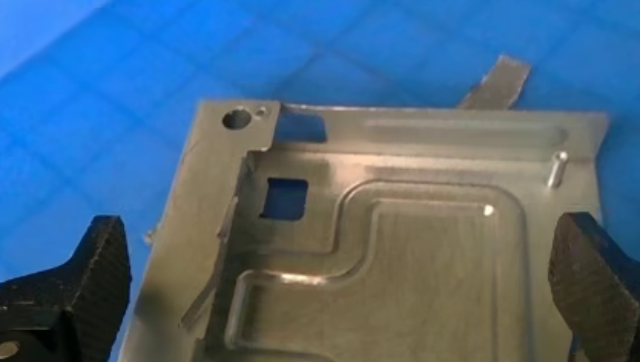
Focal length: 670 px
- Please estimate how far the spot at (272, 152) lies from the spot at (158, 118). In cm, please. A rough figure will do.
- 6 centimetres
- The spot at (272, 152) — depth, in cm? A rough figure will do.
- 23 centimetres
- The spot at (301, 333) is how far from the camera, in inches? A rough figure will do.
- 7 inches
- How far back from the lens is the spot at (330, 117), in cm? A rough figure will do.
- 22 centimetres
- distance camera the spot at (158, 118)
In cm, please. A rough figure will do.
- 27 centimetres
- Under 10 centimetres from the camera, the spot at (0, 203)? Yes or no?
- No
